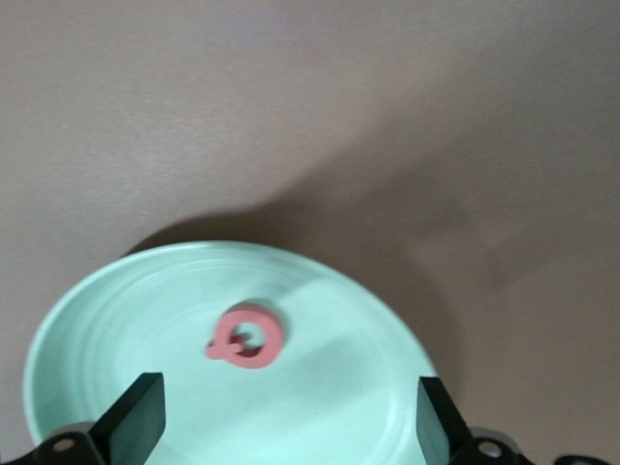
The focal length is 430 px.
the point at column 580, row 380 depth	21.3 centimetres
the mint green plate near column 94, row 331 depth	21.0 centimetres
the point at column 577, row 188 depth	18.1 centimetres
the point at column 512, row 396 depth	21.9 centimetres
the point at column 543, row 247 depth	19.1 centimetres
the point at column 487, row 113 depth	17.3 centimetres
